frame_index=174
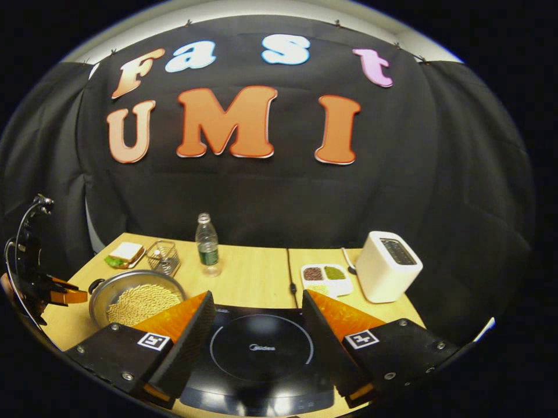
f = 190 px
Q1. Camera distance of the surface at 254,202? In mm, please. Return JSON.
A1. {"answer_mm": 718}

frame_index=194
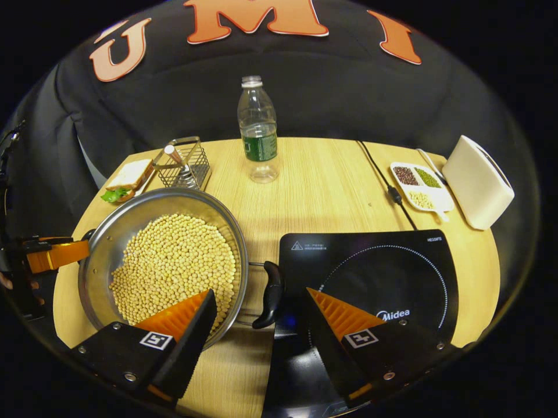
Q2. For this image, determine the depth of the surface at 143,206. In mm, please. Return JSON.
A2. {"answer_mm": 239}

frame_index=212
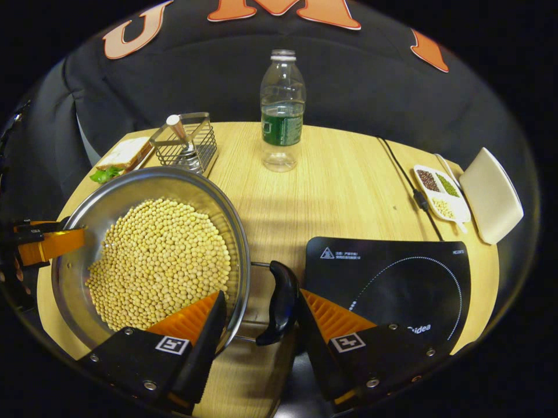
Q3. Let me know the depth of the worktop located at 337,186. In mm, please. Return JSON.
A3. {"answer_mm": 290}

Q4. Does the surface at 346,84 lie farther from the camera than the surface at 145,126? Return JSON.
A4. {"answer": false}

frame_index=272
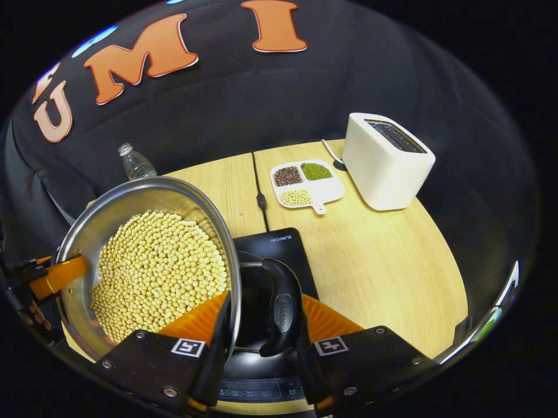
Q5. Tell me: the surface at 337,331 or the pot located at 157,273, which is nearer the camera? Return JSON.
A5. {"answer": "surface at 337,331"}

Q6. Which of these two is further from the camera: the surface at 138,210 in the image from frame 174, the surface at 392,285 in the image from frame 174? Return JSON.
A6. {"answer": "surface at 138,210 in the image from frame 174"}

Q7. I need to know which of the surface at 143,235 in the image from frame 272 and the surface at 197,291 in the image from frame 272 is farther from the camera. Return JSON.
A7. {"answer": "surface at 143,235 in the image from frame 272"}

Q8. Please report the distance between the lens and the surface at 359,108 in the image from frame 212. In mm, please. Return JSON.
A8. {"answer_mm": 426}

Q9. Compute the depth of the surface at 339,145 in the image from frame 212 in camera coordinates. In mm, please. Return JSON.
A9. {"answer_mm": 376}

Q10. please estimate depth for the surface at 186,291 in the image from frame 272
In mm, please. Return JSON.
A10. {"answer_mm": 154}

